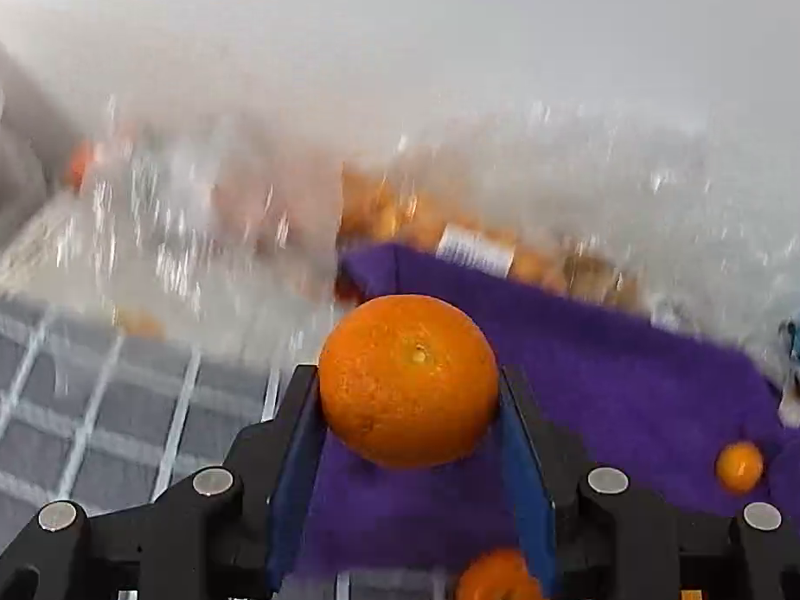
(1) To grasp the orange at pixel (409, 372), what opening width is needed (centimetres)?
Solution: Roughly 3.8 cm.
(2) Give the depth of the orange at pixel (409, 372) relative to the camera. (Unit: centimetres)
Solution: Looks like 10.4 cm.
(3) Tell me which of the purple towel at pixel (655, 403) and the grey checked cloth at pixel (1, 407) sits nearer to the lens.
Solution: That's the grey checked cloth.
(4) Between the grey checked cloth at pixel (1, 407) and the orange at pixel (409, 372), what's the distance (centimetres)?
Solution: Around 21.7 cm.
